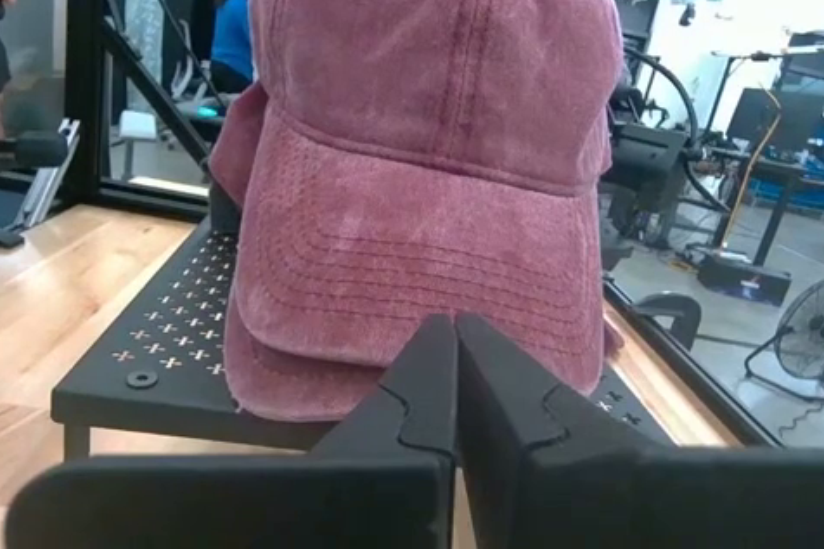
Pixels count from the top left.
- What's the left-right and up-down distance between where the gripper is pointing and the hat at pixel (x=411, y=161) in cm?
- left: 0.7 centimetres / up: 1.6 centimetres
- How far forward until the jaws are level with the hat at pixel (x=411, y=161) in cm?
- 8.2 centimetres
